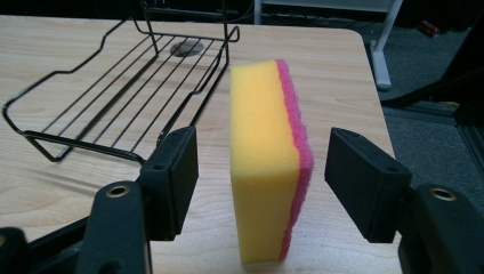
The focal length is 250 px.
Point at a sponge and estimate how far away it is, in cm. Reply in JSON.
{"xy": [268, 159], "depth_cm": 8.7}
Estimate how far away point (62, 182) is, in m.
0.216
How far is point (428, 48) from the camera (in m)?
1.559
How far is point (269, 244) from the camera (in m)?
0.137
